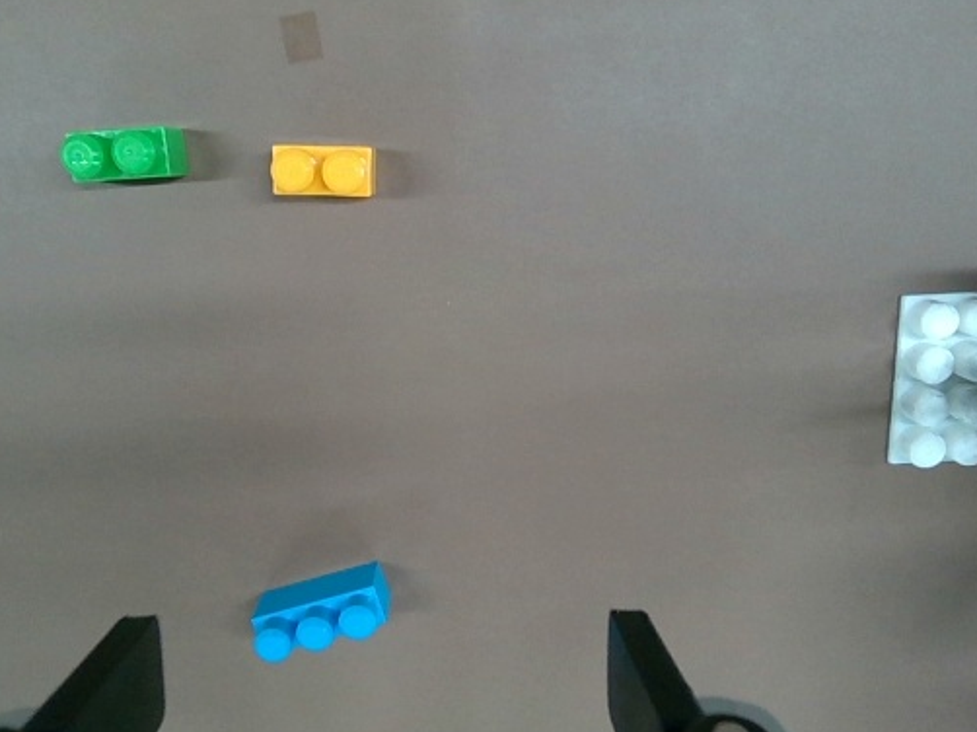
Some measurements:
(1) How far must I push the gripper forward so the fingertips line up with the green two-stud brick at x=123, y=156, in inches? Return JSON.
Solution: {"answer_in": 12.0}
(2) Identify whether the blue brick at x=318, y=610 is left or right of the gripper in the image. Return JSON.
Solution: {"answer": "left"}
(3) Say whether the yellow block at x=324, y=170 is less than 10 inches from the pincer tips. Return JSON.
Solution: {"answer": false}
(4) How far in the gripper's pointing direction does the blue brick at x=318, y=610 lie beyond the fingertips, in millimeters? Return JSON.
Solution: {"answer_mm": 370}
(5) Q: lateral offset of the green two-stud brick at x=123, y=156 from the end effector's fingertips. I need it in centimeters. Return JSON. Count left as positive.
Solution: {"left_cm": 18.0}
